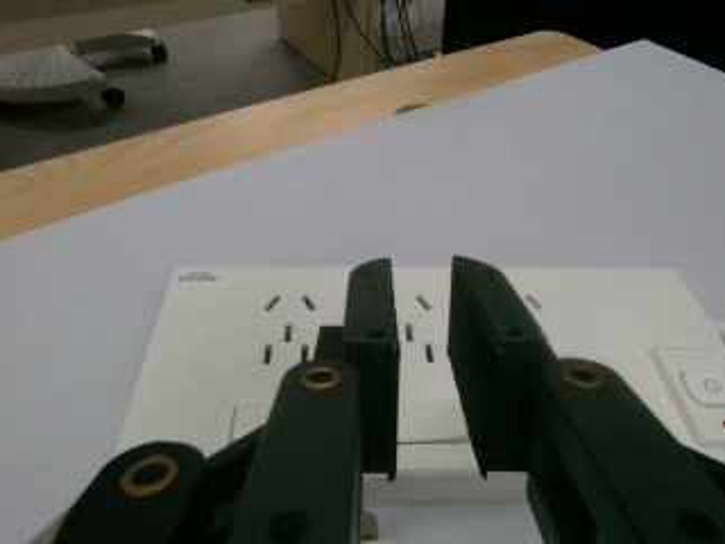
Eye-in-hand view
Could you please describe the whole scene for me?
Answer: Two dark gripper fingers reach over a white panel with socket-like slots, which rests on a pale surface on a wooden-edged table. In the background there is a grey floor with a wheeled base on the left and some dark cables hanging near the top.
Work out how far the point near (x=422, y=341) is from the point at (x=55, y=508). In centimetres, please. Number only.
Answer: 13
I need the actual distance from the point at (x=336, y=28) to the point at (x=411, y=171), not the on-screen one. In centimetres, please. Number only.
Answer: 139
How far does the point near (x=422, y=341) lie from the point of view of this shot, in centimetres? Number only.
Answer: 18
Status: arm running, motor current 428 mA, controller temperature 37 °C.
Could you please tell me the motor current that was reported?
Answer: The reported motor current is 428 mA.
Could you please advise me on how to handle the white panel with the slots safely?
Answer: Hold it by its outer edges and keep anything metal away from the slots.
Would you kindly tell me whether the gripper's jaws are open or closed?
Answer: They are slightly open.
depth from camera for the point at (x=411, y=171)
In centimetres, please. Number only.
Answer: 29
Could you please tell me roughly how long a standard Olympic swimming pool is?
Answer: 50 metres.
